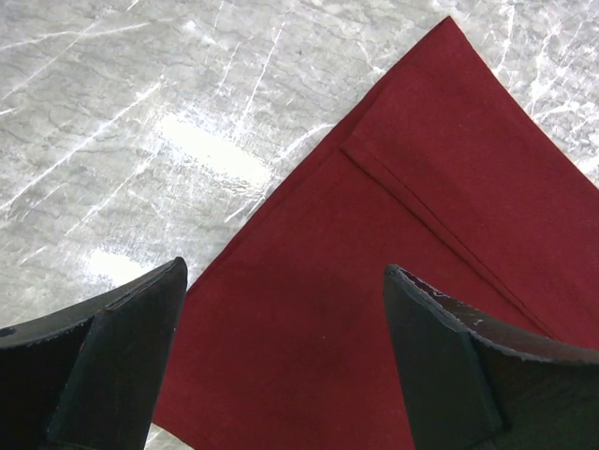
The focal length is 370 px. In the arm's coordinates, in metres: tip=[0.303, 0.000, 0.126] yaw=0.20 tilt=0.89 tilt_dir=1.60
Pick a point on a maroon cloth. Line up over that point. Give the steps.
Maroon cloth: pixel (437, 182)
Going straight down, the gripper lands at: (258, 250)
Gap right in the picture ≈ 0.135 m
Gap up in the picture ≈ 0.052 m
Picture right, in the arm's axes = (cos(yaw), sin(yaw)) = (cos(0.20), sin(0.20)) = (0.980, 0.199)
Picture up, in the arm's axes = (-sin(yaw), cos(yaw)) = (-0.199, 0.980)
Move = gap right × picture right + gap up × picture up = 0.135 × (0.980, 0.199) + 0.052 × (-0.199, 0.980) = (0.122, 0.078) m
New position = tip + move = (0.303, 0.000) + (0.122, 0.078) = (0.425, 0.078) m
Length of the move = √(0.122² + 0.078²) = 0.145 m
Lined up before the move (within 0.02 m)? 0.145 ≥ 0.02, so no
